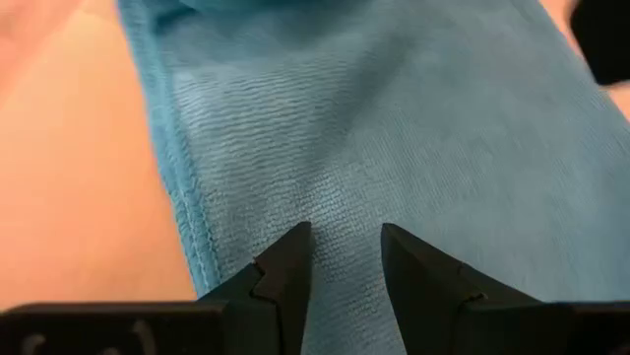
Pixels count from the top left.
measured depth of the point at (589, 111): 6.3 inches.
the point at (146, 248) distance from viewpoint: 4.0 inches.
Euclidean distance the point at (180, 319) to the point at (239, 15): 5.2 inches.
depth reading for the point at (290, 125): 4.7 inches.
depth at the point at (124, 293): 3.8 inches.
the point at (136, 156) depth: 4.3 inches.
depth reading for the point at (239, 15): 5.3 inches.
